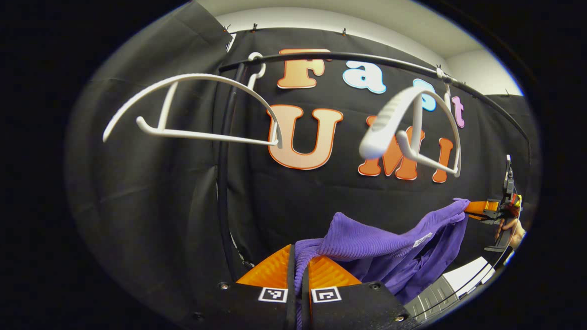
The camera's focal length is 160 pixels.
Measured from the camera, is the spot at pixel column 377, row 219 farther than the purple garment at column 381, row 242?
yep
what's the real distance the spot at pixel column 377, row 219 to the purple garment at column 381, row 242
Answer in a sentence.
The distance separating the spot at pixel column 377, row 219 and the purple garment at column 381, row 242 is roughly 72.7 cm.
Can you tell if the spot at pixel column 294, row 168 is more than 30 cm away from the camera?
yep
What is the distance between the camera and the spot at pixel column 367, row 100? Answer in a sentence.
In this image, the depth of the spot at pixel column 367, row 100 is roughly 62.2 cm.
